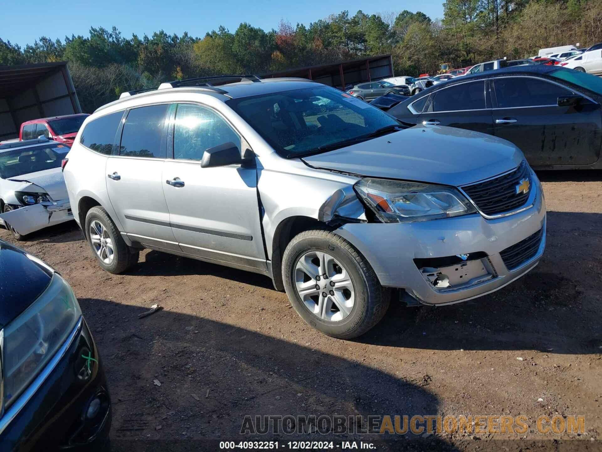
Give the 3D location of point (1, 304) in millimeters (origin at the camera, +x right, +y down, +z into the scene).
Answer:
(-1248, 327, 1969)

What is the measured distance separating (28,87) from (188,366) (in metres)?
30.6

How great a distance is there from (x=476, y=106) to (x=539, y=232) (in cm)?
393

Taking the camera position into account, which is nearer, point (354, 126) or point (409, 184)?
point (409, 184)

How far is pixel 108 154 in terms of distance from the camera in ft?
16.0

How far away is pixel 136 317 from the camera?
169 inches

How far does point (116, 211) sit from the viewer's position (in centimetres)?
486

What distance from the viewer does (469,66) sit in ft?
193

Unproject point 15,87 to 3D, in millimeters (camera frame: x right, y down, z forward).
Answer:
(-16711, -8112, 27734)

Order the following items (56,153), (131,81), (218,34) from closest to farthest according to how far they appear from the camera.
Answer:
1. (56,153)
2. (131,81)
3. (218,34)

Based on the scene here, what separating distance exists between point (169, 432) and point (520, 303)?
2590mm

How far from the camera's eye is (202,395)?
3012mm

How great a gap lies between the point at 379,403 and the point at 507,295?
1.57 metres

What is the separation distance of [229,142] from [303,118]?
2.26ft

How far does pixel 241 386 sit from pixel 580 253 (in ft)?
10.4

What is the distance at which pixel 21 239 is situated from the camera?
25.3 feet

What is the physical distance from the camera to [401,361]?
309cm

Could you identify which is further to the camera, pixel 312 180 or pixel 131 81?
pixel 131 81

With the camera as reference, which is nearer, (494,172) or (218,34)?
(494,172)

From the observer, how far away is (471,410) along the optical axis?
255 centimetres

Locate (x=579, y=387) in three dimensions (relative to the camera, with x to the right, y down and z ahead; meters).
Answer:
(1.53, 0.89, 2.60)

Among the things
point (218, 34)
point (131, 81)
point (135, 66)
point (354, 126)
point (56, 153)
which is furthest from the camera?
point (218, 34)

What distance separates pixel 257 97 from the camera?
161 inches
